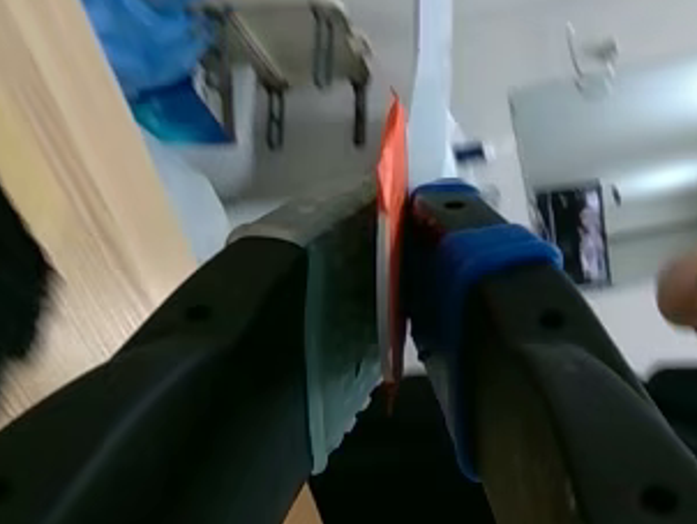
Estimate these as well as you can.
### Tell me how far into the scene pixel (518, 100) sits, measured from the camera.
Roughly 99.4in from the viewpoint.

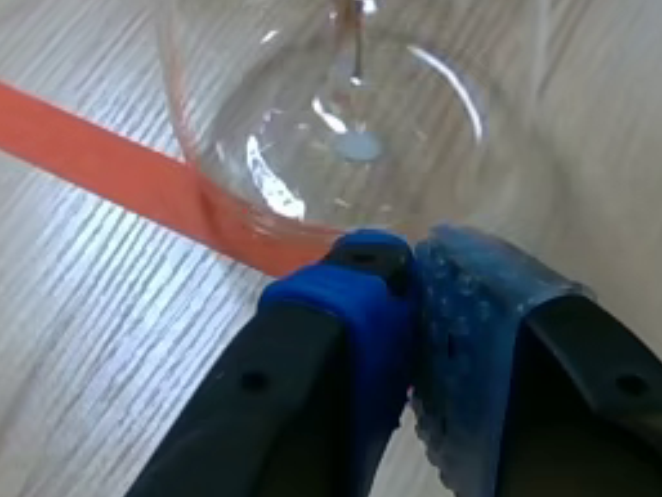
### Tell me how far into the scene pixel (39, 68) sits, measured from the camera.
Roughly 12.0in from the viewpoint.

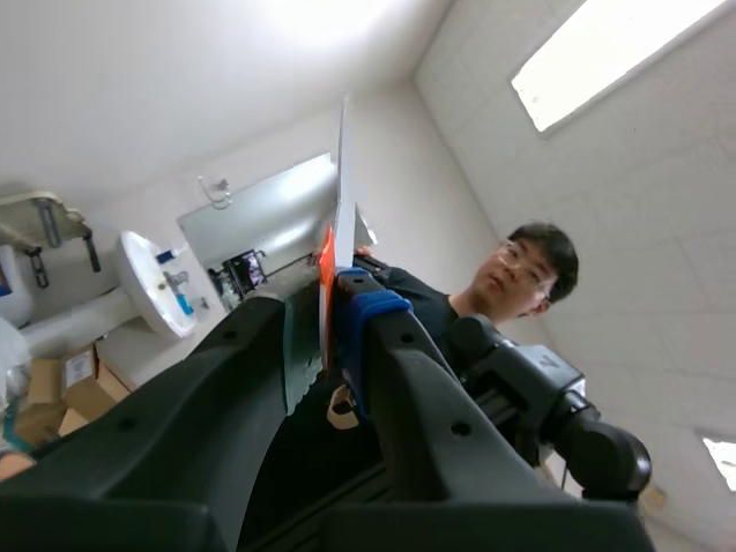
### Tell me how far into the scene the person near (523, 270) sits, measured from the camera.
Roughly 37.6in from the viewpoint.

